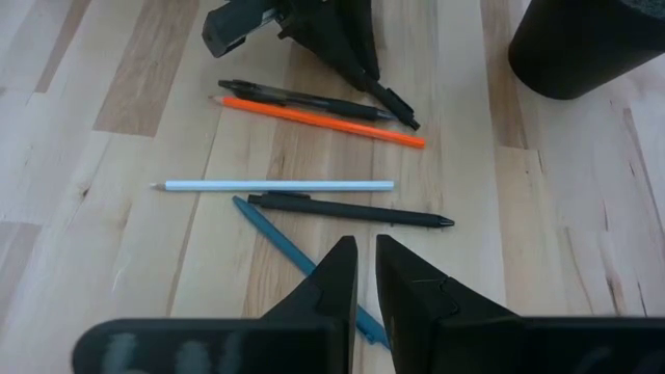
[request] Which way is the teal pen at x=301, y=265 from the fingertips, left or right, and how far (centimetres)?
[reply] That's 3.2 centimetres left.
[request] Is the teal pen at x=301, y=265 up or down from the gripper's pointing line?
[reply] Go down.
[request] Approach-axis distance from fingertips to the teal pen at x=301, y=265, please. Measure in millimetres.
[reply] About 95 millimetres along the axis.
